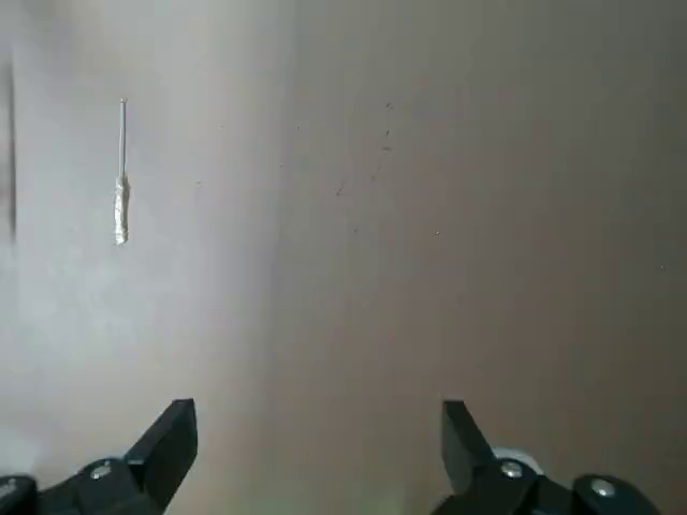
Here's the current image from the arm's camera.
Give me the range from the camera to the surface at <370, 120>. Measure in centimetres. About 55.2 cm from the camera.
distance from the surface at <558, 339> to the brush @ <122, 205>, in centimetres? ~64.3 cm
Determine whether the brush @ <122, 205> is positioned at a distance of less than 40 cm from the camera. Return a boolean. False
